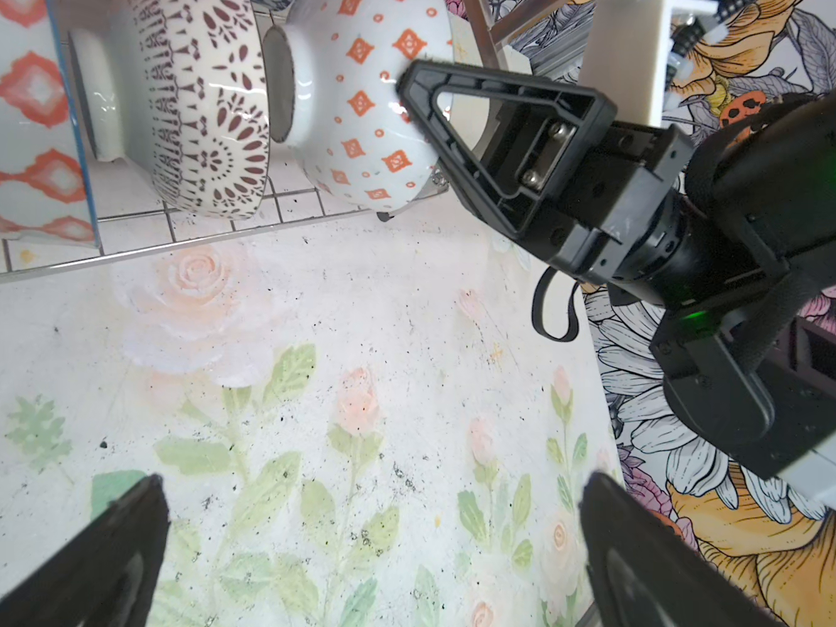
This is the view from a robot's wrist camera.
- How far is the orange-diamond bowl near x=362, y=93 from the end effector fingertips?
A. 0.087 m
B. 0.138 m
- B. 0.138 m
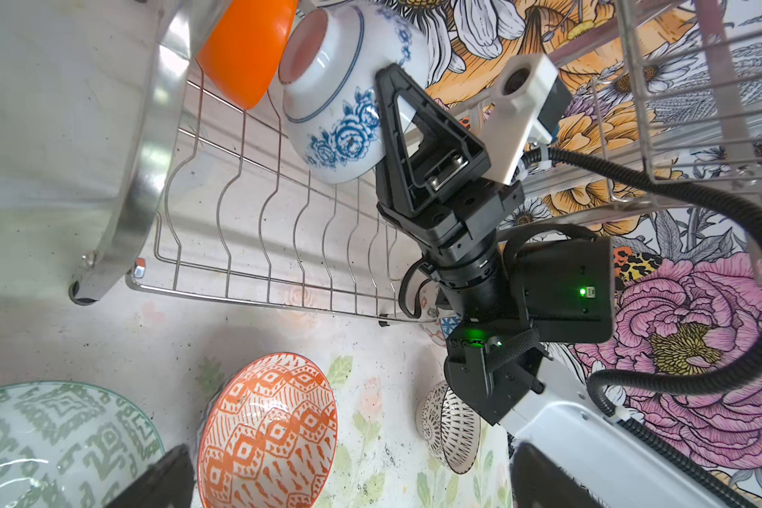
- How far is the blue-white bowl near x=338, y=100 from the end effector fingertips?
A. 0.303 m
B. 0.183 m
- B. 0.183 m
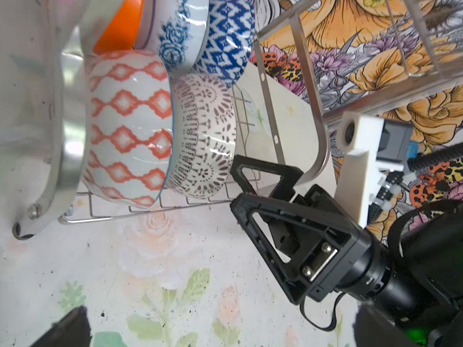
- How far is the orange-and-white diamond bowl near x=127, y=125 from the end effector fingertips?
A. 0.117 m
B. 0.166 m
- A. 0.117 m
